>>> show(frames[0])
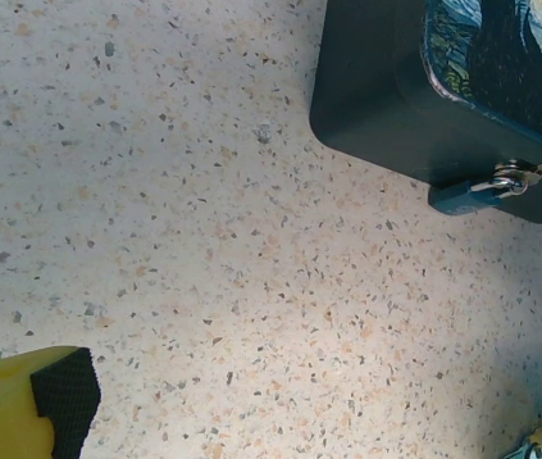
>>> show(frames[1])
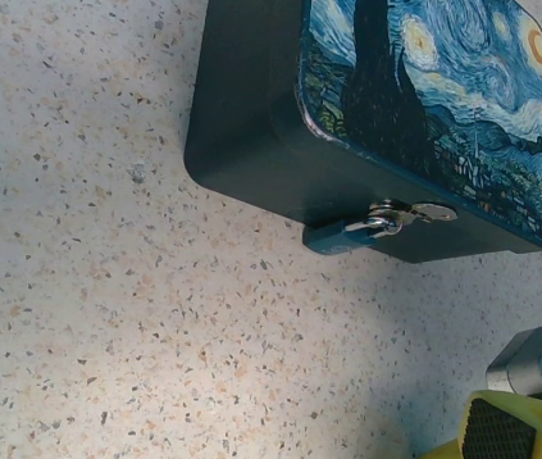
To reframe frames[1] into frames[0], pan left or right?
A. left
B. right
A
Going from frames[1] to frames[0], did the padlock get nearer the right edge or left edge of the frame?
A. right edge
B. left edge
A
